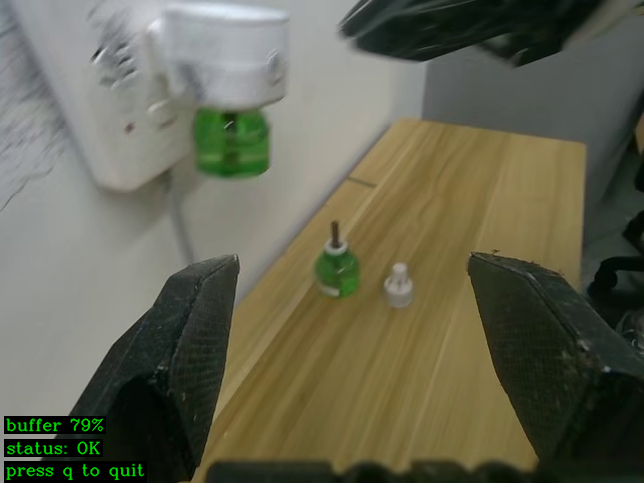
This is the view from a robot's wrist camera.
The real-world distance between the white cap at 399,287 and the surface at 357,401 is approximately 0.110 metres.
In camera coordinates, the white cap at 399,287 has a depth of 0.359 metres.
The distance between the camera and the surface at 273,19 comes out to 0.180 metres.
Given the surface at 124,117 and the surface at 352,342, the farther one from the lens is the surface at 352,342.
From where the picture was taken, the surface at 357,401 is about 0.297 metres away.
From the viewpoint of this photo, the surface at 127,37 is 0.196 metres away.
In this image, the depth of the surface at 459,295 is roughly 0.368 metres.
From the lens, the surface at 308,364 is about 0.327 metres away.
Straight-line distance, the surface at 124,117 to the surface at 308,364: 0.226 metres.
